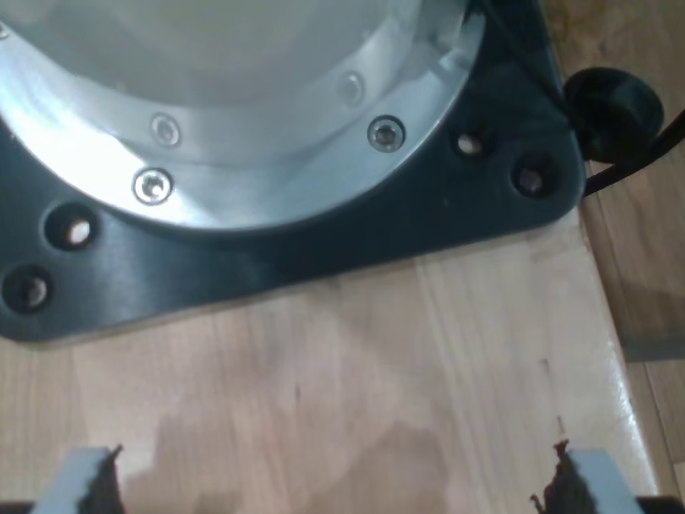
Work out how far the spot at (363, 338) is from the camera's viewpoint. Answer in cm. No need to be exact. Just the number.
18
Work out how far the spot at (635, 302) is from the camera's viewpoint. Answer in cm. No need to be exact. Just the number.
88
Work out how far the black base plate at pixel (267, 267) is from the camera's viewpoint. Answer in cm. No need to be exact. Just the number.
17
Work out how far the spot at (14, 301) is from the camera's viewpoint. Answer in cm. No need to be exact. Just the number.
17
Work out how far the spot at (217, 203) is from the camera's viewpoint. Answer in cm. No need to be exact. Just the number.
17
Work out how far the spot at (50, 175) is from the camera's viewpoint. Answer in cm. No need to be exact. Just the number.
18
